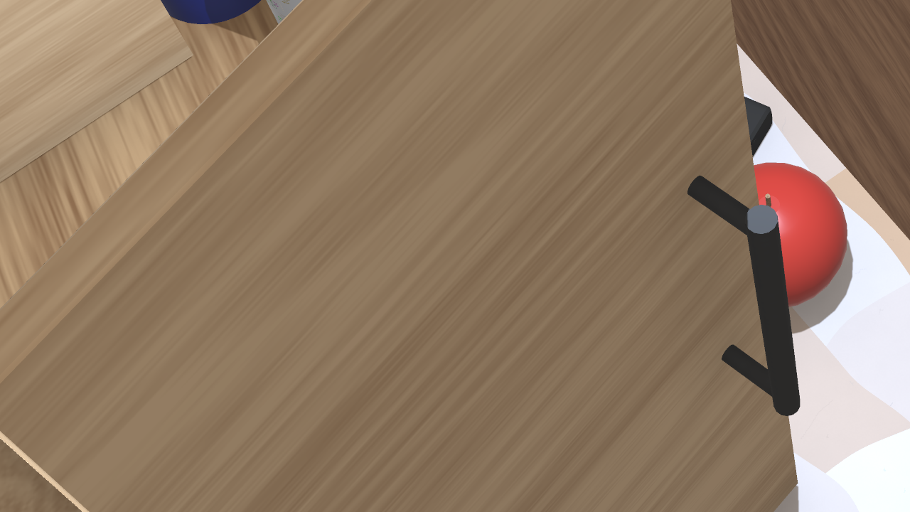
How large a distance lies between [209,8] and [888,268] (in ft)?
1.42

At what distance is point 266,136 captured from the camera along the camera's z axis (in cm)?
48.1

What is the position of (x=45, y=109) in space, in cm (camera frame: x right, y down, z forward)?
(-23.9, -8.5, 119.1)

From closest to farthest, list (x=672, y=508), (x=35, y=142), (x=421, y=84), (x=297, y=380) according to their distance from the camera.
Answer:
1. (x=421, y=84)
2. (x=297, y=380)
3. (x=672, y=508)
4. (x=35, y=142)

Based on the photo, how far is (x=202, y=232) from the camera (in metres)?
0.48

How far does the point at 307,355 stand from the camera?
560mm

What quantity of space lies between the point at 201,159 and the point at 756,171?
62.1 centimetres

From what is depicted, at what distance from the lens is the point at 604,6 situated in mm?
574

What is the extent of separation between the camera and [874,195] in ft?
6.72

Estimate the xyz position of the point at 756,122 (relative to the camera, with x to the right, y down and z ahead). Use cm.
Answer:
(16.5, -7.3, 111.6)

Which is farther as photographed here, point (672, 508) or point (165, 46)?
point (165, 46)

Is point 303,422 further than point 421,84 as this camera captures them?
Yes

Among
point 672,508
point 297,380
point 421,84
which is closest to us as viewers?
point 421,84

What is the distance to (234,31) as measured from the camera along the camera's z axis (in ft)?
4.05

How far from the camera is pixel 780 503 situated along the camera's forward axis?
1.04 meters

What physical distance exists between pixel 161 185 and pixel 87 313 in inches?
1.32

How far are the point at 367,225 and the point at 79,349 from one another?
9.9cm

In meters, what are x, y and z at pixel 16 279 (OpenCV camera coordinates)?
(-0.256, 0.014, 1.190)

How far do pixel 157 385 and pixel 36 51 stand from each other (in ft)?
2.22

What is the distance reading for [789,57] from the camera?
7.000 ft

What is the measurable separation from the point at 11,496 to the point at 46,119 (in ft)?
2.35

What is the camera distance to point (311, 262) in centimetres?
53.2
